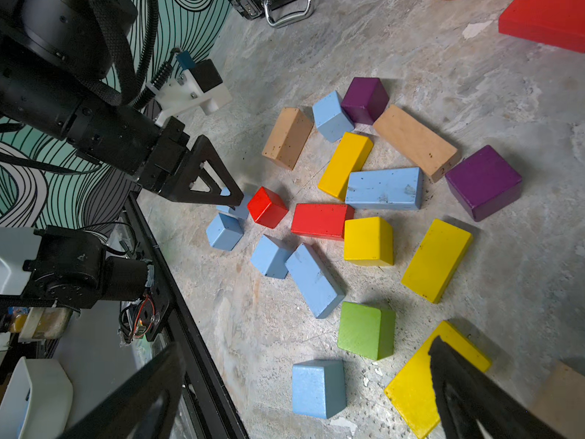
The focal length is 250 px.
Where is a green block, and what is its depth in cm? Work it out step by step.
Location: (365, 330)
Edges: (338, 328), (394, 335)
Size in pixels = √((394 - 338)² + (335 - 328)²) = 56 px
True size ≈ 4.0 cm
Depth = focal length × true size / size in pixels = 250 × 4.0 / 56 = 17.9 cm
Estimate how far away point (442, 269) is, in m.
0.167
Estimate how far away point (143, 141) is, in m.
0.231
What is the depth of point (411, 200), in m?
0.190
